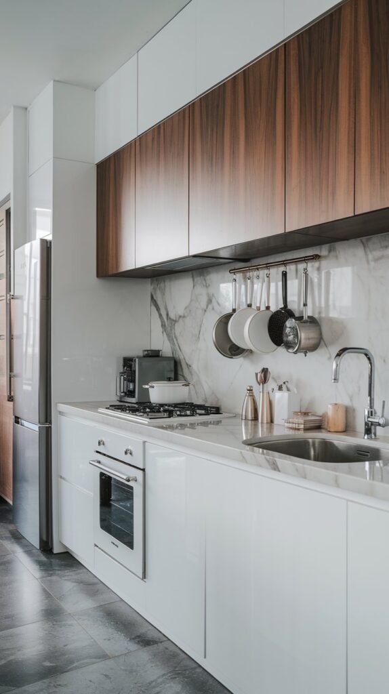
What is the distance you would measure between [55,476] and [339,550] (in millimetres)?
2280

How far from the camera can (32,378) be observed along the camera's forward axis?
351 cm

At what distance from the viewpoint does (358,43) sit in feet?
5.80

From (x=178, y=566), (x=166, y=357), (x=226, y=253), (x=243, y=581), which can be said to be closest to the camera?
(x=243, y=581)

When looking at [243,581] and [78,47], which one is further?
[78,47]

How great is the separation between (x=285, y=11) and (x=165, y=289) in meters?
1.85

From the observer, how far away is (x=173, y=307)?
3562 millimetres

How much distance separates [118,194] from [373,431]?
6.68 feet

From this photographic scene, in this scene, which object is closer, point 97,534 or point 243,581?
point 243,581

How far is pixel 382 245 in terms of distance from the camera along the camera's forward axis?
2.16m

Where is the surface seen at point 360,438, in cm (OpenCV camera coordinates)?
(59, 33, 211)

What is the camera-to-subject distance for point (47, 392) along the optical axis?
3439 mm

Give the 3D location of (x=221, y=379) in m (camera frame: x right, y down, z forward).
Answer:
(0.14, 0.17, 3.11)

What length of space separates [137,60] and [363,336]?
199cm

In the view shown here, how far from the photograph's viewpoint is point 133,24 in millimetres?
2875

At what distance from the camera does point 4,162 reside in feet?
13.6

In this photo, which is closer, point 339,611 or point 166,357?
point 339,611

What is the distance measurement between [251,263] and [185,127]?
696 mm

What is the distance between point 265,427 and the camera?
95.7 inches

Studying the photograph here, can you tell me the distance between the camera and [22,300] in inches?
145

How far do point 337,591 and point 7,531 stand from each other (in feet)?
9.34

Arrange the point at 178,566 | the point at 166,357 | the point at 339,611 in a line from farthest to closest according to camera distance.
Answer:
the point at 166,357, the point at 178,566, the point at 339,611

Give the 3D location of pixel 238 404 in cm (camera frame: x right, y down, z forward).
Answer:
(22, 29, 299)
